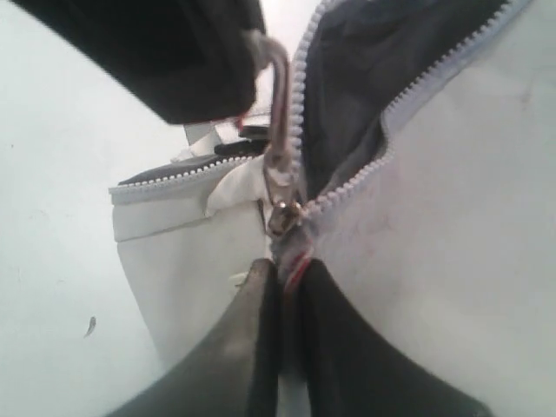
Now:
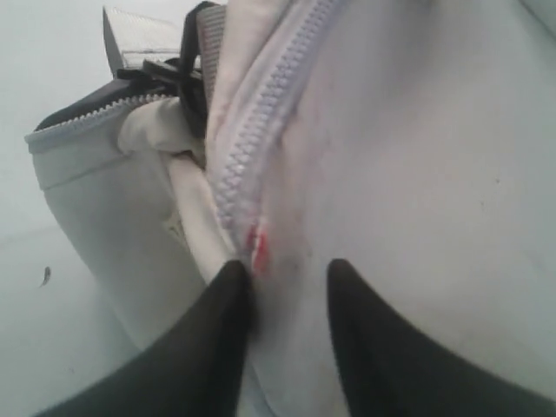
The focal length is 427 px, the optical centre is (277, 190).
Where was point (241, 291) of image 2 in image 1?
on the gripper
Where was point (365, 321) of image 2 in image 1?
on the gripper
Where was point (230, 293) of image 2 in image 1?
on the gripper
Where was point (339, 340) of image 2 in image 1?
on the gripper
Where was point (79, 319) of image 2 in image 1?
[122, 376]
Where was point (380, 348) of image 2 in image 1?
on the gripper
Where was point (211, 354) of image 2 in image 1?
on the gripper
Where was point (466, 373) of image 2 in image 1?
on the gripper
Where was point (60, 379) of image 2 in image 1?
out of view
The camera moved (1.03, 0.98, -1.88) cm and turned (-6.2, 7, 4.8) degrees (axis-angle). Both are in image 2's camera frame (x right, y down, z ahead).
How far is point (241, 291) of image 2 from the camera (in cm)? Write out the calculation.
Match in image 1: it moves with the camera, so can't triangulate
Depth ≈ 10.6 cm
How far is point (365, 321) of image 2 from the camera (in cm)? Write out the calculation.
Match in image 1: it moves with the camera, so can't triangulate
Depth ≈ 8.4 cm
